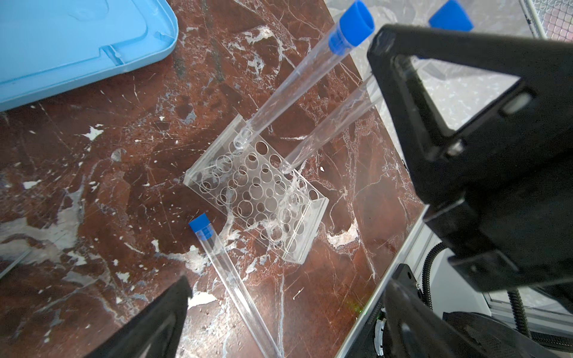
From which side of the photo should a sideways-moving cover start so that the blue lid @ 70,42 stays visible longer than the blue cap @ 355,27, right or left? right
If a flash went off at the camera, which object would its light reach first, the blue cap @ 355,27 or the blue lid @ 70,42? the blue cap
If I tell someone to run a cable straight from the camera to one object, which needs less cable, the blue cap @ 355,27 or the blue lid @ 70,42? the blue cap
